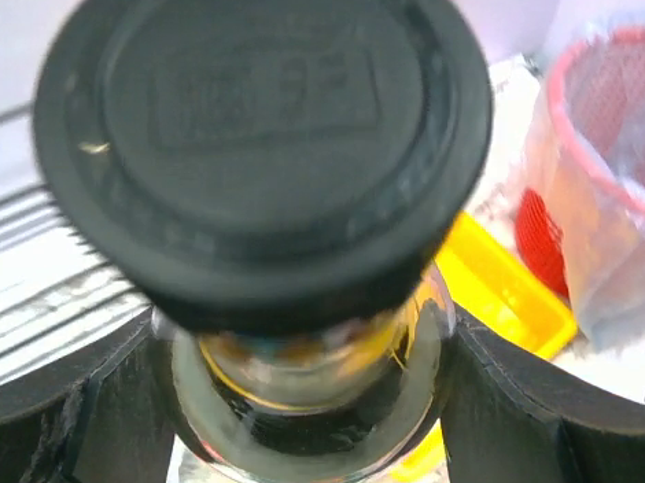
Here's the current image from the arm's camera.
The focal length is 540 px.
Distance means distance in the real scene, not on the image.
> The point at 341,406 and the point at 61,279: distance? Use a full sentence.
The 3D distance between the point at 341,406 and the point at 61,279 comes to 57.7 centimeters.
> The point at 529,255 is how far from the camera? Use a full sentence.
The distance between the lens and the point at 529,255 is 61.9 centimeters.
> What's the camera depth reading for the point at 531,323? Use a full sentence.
Looking through the camera, the point at 531,323 is about 11.5 centimeters away.
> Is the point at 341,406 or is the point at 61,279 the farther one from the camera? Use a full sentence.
Between the point at 341,406 and the point at 61,279, the greater distance from the camera belongs to the point at 61,279.
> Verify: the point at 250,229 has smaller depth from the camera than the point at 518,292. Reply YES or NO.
YES.
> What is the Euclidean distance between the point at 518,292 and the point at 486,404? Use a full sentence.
The direct distance between the point at 518,292 and the point at 486,404 works out to 51.0 centimeters.
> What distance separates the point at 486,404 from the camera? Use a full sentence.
The estimated depth of the point at 486,404 from the camera is 10.3 centimeters.
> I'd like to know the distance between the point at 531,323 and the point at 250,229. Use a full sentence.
The estimated distance from the point at 250,229 to the point at 531,323 is 8.1 centimeters.
